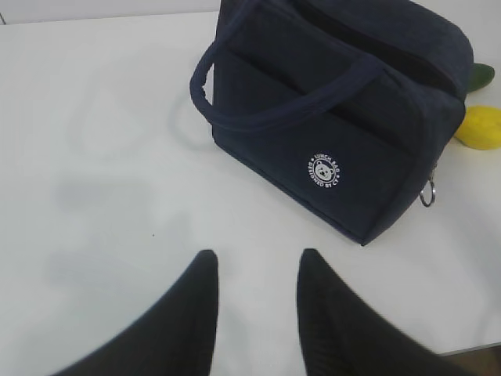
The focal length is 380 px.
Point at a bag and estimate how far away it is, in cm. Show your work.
Position in the image: (337, 117)
Edge pixels: (216, 28), (440, 153)
Apparent size = sqrt((440 - 216)^2 + (153 - 28)^2) = 257 px
True size ≈ 23.3 cm
Depth = focal length * true size / apparent size = 380 * 23.3 / 257 = 34.5 cm
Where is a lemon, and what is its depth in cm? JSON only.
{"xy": [481, 128], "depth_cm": 49.8}
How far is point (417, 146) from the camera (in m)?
0.303
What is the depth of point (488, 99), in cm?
57.0
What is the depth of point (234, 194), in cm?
45.0
